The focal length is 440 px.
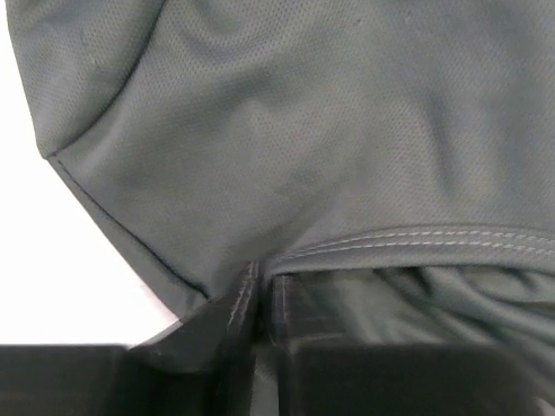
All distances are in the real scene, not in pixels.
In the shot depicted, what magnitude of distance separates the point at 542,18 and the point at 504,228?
58 millimetres

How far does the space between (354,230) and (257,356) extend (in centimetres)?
4.7

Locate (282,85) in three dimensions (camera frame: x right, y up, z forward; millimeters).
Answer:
(2, 35, 129)

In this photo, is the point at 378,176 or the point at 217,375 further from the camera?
the point at 378,176

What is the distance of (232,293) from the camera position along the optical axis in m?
0.112

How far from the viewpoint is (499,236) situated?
0.124 m

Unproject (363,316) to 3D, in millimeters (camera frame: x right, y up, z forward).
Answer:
(27, -34, 139)

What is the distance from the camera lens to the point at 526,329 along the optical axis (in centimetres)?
13.4

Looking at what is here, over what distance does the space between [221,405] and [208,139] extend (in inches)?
3.45

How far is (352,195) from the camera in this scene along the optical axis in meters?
0.132

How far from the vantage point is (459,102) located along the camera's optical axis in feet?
0.414

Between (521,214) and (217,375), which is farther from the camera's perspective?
(521,214)

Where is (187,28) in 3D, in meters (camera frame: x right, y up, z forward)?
(-0.026, 0.052, 0.129)

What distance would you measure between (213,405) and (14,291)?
14.8cm

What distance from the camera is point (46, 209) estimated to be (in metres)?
0.169

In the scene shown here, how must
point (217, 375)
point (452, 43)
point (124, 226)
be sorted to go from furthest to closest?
1. point (124, 226)
2. point (452, 43)
3. point (217, 375)

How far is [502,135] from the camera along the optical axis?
12.6 centimetres

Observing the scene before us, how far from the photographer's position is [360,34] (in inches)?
4.98

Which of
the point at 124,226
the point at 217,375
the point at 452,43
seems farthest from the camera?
the point at 124,226

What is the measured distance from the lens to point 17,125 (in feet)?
0.538

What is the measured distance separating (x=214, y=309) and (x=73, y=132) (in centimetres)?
7.9
